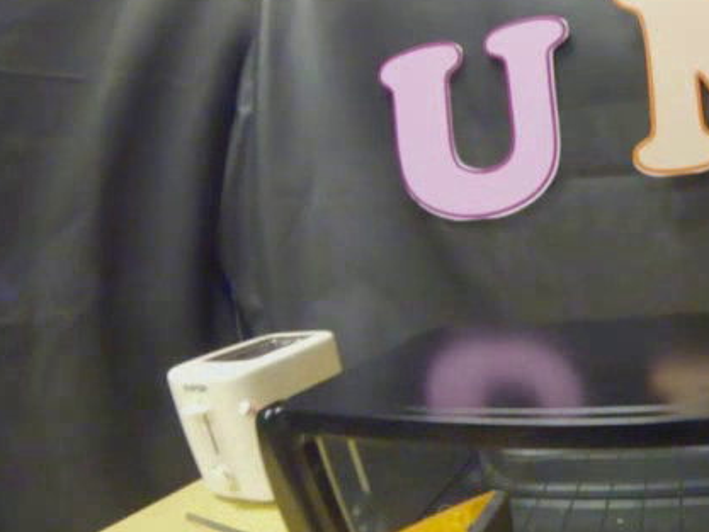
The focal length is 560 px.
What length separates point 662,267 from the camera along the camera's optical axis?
61.3 centimetres

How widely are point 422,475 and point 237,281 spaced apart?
76.1 centimetres

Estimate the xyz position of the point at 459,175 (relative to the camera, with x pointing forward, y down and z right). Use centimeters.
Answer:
(78.6, -14.7, 14.7)

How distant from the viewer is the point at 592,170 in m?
0.655

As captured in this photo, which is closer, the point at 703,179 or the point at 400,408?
the point at 400,408

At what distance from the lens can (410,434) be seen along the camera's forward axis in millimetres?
229

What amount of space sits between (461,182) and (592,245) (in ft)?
0.723

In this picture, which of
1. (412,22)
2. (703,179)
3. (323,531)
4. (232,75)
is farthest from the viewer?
(232,75)

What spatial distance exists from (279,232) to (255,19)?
19.40 inches

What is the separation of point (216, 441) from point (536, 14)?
2.378 feet

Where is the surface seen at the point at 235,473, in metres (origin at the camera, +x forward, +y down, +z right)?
(0.552, 0.234, -0.152)

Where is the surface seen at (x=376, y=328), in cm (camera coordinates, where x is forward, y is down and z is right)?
(92.0, 11.5, 3.5)

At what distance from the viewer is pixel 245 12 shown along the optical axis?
3.377 ft

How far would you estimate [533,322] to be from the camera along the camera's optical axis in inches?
29.14

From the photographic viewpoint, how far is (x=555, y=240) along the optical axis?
0.701 m

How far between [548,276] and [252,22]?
2.735ft

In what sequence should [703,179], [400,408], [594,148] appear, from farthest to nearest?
[594,148] → [703,179] → [400,408]

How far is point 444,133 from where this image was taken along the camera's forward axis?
799mm

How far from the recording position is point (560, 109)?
67.4cm

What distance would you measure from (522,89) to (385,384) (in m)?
0.576

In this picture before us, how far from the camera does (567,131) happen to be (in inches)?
26.42

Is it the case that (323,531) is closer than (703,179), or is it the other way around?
(323,531)

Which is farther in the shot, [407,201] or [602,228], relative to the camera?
[407,201]
